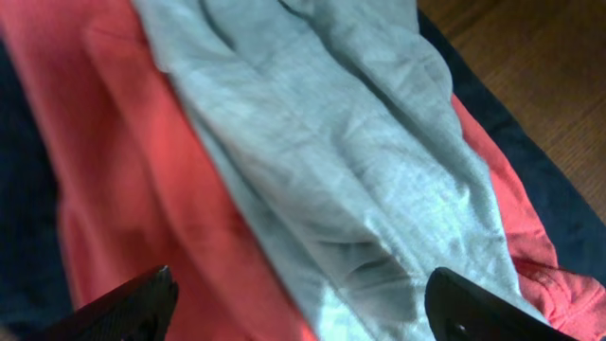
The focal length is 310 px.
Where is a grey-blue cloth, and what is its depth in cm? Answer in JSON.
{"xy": [310, 79], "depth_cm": 15.6}
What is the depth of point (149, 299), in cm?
7.9
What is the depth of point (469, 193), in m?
0.148
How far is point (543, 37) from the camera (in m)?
0.192
